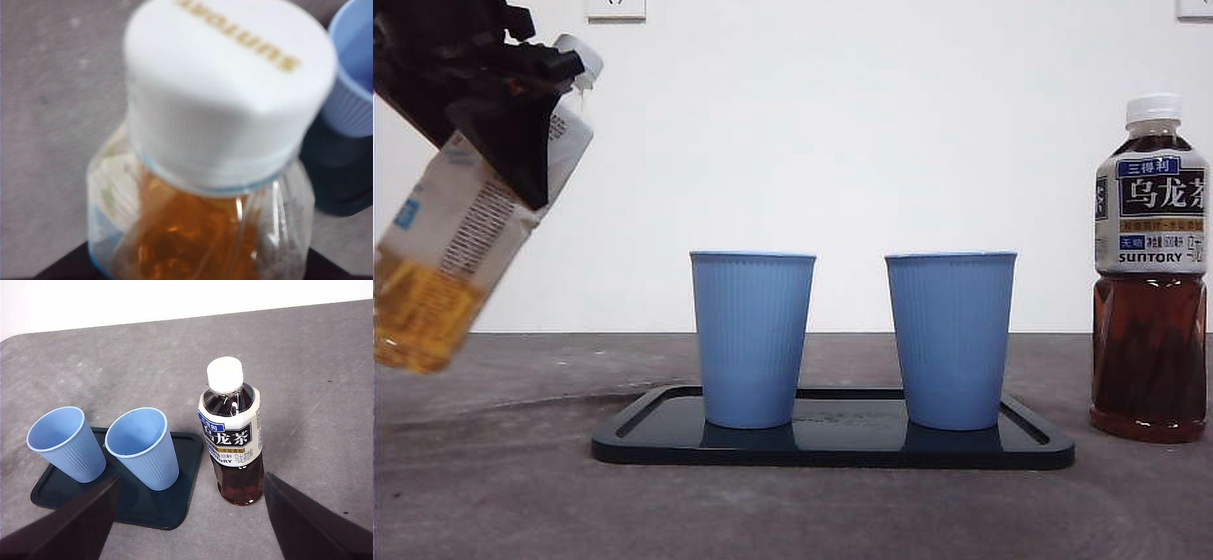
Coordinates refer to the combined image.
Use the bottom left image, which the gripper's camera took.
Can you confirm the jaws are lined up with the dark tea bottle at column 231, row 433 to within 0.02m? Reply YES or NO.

NO

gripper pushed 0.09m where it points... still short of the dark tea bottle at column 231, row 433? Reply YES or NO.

YES

